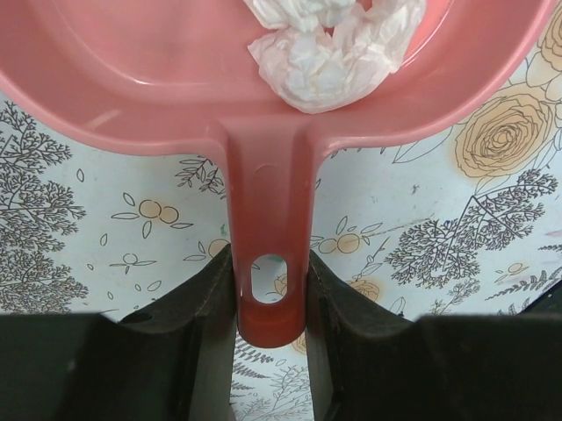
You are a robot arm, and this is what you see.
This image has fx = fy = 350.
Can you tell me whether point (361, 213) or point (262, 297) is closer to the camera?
Closer: point (361, 213)
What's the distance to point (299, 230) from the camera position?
Maybe 11.3 centimeters.
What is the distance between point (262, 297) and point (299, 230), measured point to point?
8.2 centimeters or so.
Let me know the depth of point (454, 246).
17.4 centimeters, roughly.
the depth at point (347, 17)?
Around 9.8 centimeters.
